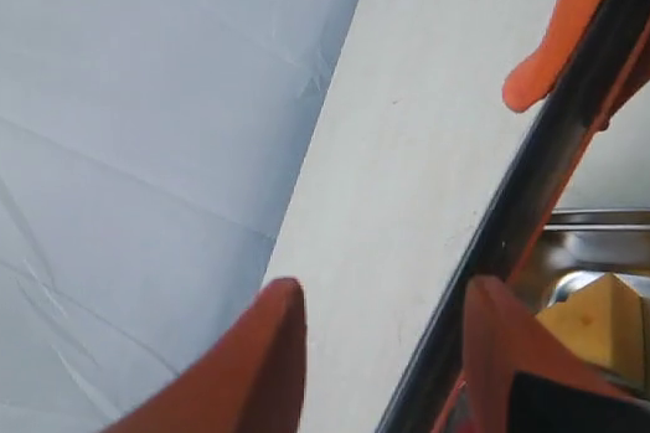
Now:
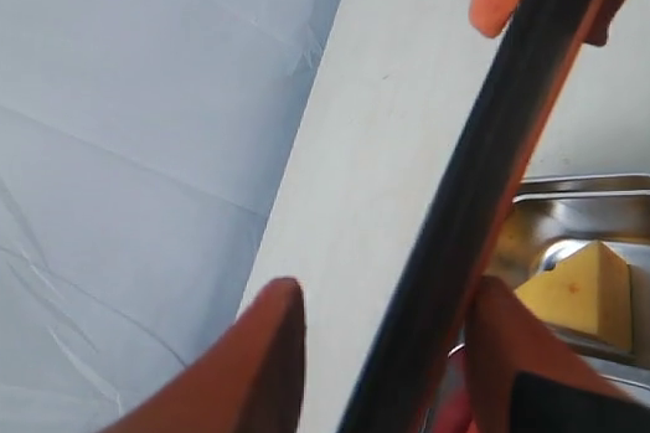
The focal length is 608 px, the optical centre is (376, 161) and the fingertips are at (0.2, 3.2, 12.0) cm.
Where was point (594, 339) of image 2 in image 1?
[607, 371]
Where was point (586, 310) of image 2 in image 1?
[599, 343]
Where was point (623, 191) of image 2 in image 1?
[636, 225]
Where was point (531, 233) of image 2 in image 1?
[542, 264]
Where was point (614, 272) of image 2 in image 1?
[627, 304]
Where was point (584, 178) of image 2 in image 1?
[598, 211]
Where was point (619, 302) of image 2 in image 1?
[632, 335]
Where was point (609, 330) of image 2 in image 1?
[622, 363]
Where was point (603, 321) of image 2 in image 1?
[616, 355]
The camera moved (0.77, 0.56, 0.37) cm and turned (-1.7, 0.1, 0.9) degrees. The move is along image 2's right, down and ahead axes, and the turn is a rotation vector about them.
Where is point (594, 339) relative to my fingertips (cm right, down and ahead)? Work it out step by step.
Same point in image 1: (607, 371)
Lens distortion: small, but there's too little parallax to triangulate reliably
Depth ≈ 30.0 cm
Right of the camera = (x - centre x) × depth / focal length = (594 - 376) × 30.0 / 608 = 10.8 cm
Down from the camera = (y - centre y) × depth / focal length = (339 - 161) × 30.0 / 608 = 8.8 cm
From the fingertips = (right, down, depth) - fingertips = (10.8, 8.8, 30.0) - (0.2, 3.2, 12.0) = (10.6, 5.6, 18.0) cm
Would closing now pinch that exact spot? no
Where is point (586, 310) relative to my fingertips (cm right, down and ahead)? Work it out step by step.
Same point in image 1: (599, 343)
Lens distortion: small
With the camera's turn undone = (599, 343) rotated by (1.7, -0.1, -0.9) degrees = (599, 320)
Parallax in x = 599 - 586 = 13 px
Pixels from centre = 599 - 376 = 223 px
Depth = (focal length × move right - pixels from centre × move ahead) / parallax = (608 × 0.77 - 223 × 0.37) / 13 = (468.16 - 82.51) / 13 = 385.65 / 13 = 29.7 cm
Right of the camera = (x - centre x) × depth / focal length = (586 - 376) × 29.7 / 608 = 10.3 cm
Down from the camera = (y - centre y) × depth / focal length = (310 - 161) × 29.7 / 608 = 7.3 cm
From the fingertips = (right, down, depth) - fingertips = (10.3, 7.3, 29.7) - (0.2, 3.2, 12.0) = (10.1, 4.1, 17.7) cm
Would closing now pinch that exact spot? no
